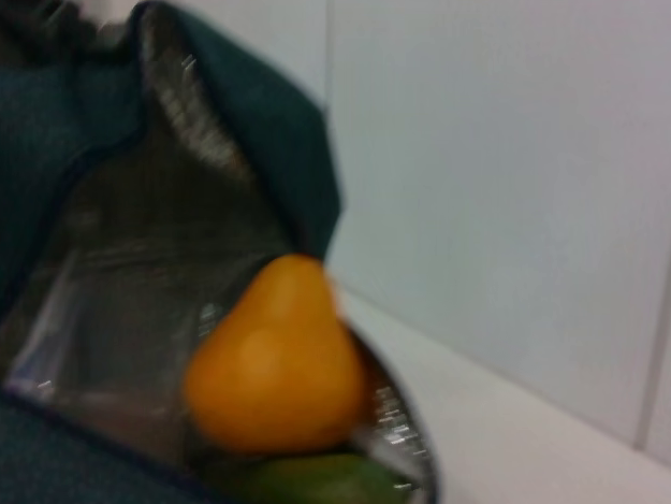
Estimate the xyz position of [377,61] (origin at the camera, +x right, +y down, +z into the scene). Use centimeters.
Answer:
(3.5, -15.7, 53.8)

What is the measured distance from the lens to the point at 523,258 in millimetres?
463

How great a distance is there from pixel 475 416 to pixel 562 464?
66 millimetres

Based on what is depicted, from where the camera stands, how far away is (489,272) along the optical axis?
1.614 ft

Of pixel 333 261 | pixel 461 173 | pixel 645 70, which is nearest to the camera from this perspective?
pixel 645 70

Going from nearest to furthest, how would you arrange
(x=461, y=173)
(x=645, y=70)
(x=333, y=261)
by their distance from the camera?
(x=645, y=70), (x=461, y=173), (x=333, y=261)

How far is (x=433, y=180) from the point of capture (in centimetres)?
51.6

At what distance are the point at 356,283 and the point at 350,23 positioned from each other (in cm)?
23.8

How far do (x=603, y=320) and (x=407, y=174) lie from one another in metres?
0.20

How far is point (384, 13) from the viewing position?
0.52 metres

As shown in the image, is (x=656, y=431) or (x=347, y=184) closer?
(x=656, y=431)

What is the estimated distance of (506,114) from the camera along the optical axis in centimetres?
44.7

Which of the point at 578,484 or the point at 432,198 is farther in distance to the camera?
the point at 432,198

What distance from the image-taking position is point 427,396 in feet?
1.55

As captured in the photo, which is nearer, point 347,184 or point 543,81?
point 543,81

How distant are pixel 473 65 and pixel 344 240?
229 millimetres

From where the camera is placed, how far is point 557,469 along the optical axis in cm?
40.3

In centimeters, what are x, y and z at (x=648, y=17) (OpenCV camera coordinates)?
(17.2, -12.8, 35.8)

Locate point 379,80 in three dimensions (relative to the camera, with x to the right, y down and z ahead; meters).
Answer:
(0.036, -0.142, 0.540)

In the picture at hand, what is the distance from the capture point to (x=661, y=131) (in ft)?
1.20

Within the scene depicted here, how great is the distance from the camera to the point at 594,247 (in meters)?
0.42

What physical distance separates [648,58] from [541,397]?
246 millimetres

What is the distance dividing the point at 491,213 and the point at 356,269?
18.2 cm
